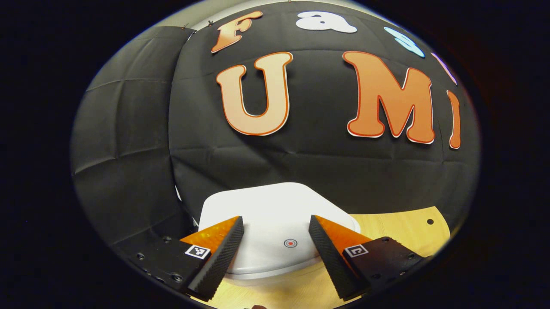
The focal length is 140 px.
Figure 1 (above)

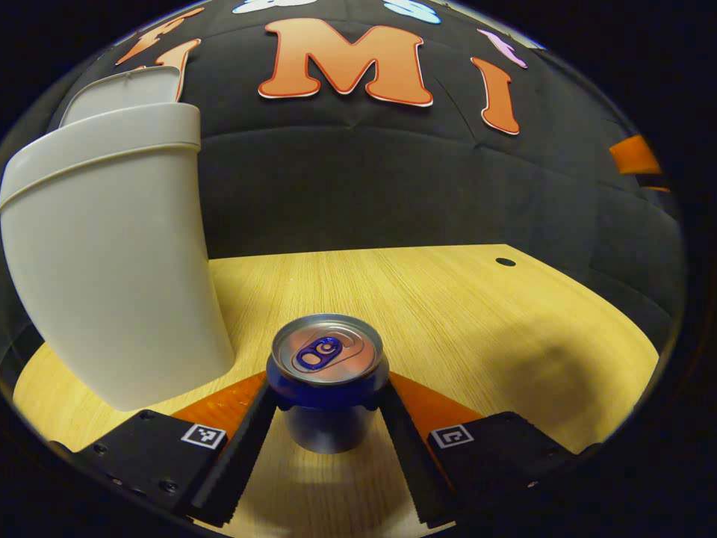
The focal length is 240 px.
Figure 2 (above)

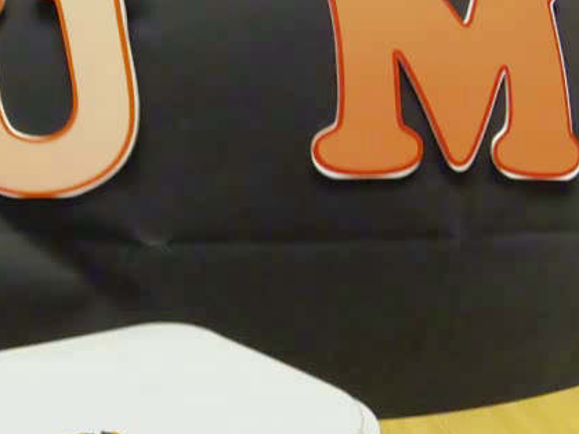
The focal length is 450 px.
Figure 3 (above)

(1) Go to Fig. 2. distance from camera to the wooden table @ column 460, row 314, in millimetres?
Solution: approx. 343mm
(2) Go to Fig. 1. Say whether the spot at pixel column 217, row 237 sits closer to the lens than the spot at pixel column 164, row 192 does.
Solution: yep
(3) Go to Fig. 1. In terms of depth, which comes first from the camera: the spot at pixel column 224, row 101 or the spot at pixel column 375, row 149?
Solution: the spot at pixel column 375, row 149
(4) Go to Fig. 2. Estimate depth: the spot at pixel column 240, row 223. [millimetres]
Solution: approx. 478mm
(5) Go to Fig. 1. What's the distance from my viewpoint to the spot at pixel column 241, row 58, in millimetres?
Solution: approx. 395mm
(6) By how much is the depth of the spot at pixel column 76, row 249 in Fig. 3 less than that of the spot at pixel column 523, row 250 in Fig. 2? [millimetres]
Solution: 200mm
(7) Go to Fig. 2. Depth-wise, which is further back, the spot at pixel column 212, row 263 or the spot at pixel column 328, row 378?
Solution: the spot at pixel column 212, row 263
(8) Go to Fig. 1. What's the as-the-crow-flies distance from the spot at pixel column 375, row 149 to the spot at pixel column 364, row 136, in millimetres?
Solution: approx. 63mm
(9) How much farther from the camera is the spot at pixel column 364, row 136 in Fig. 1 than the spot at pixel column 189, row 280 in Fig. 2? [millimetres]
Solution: 179mm
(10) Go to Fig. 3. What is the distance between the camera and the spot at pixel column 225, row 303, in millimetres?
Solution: approx. 511mm
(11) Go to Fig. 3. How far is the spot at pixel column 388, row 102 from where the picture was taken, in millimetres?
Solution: approx. 443mm
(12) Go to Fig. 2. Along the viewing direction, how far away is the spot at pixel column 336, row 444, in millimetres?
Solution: approx. 114mm
